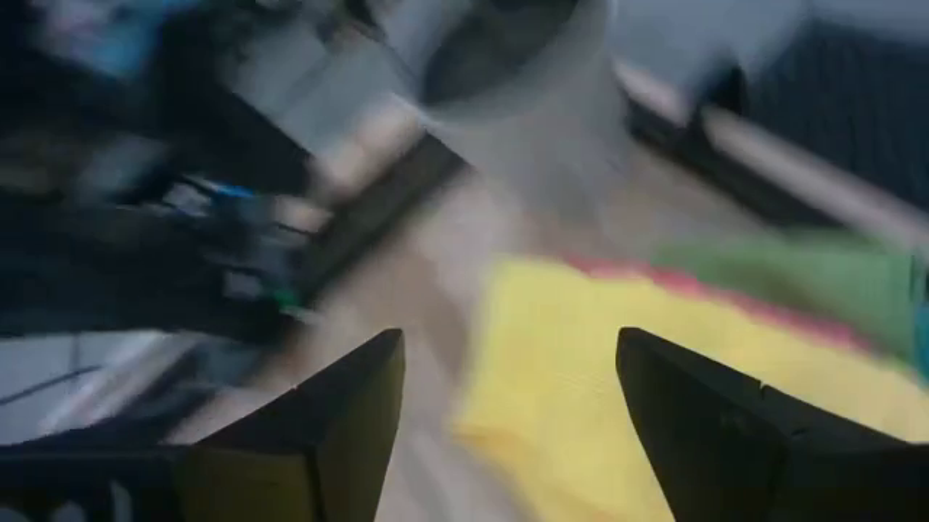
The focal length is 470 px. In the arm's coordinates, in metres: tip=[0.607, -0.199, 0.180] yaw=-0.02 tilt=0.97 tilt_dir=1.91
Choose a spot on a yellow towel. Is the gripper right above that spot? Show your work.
Yellow towel: at (566, 370)
Spot straight below the gripper: (599, 413)
Error right in the image ~ -0.011 m
Error up in the image ~ 0.019 m
Image right, in the arm's axes = (cos(yaw), sin(yaw)) = (cos(-0.02), sin(-0.02)) = (1.000, -0.020)
Image up, in the arm's axes = (-sin(yaw), cos(yaw)) = (0.020, 1.000)
Move = error right * image right + error up * image up = -0.011 * (1.000, -0.020) + 0.019 * (0.020, 1.000) = (-0.011, 0.019) m
New position = tip + move = (0.607, -0.199) + (-0.011, 0.019) = (0.596, -0.180) m
Distance to move = sqrt((-0.011)**2 + 0.019**2) = 0.022 m
Lined up (within 0.02 m)? 0.022 >= 0.02, so no
